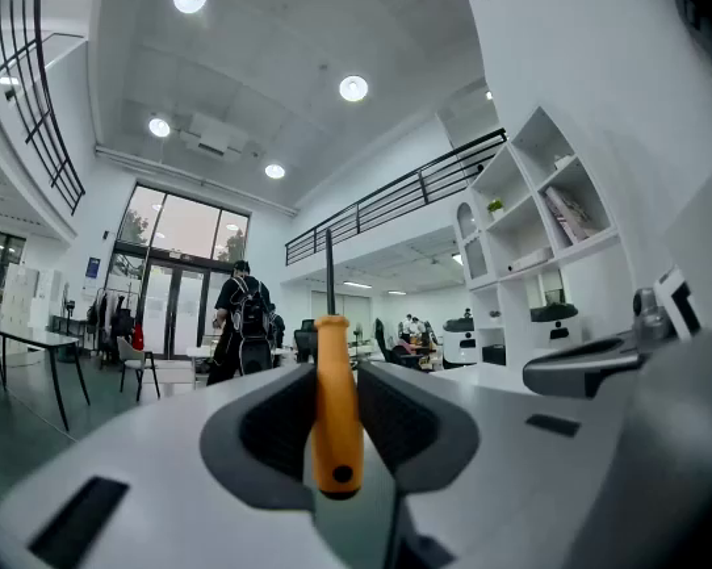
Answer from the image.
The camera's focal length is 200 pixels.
**Could you tell me how far apart the surface at <390, 149> and the orange handle @ <334, 393> really are? (Unit: m)
Write absent for anything that's not in the picture.**
5.01 meters

